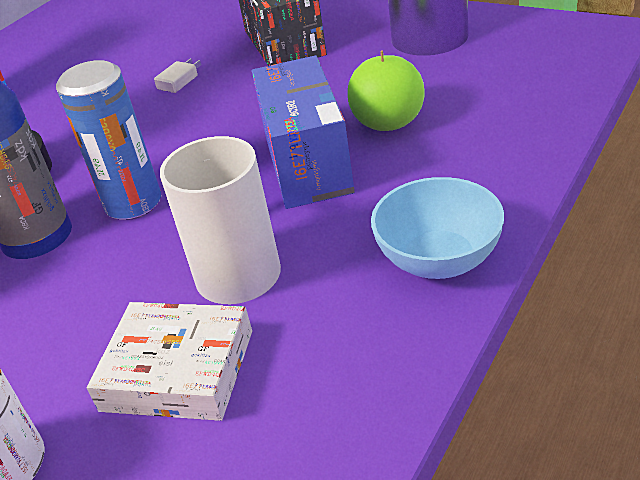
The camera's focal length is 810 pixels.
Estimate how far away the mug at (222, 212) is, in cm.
61.2
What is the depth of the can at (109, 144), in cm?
69.1
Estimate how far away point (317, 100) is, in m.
0.68
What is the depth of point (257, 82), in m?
0.72
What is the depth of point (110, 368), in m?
0.55
